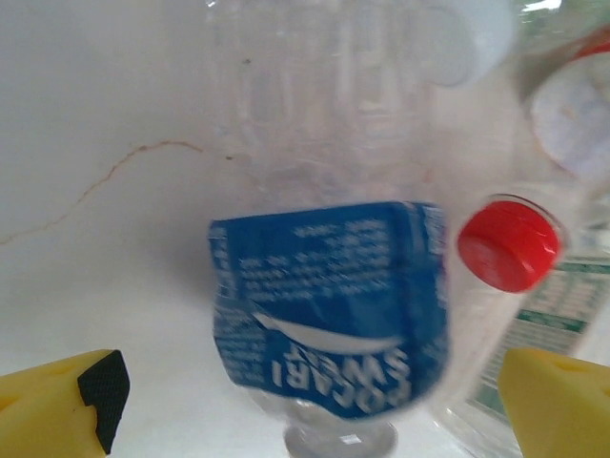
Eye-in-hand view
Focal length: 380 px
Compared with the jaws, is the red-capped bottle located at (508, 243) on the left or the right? Right
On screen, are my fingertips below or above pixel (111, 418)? Above
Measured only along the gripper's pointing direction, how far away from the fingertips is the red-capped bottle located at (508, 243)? 0.04 m
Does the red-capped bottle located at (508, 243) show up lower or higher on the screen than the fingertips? Higher
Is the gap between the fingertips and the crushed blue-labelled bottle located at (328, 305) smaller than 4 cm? Yes
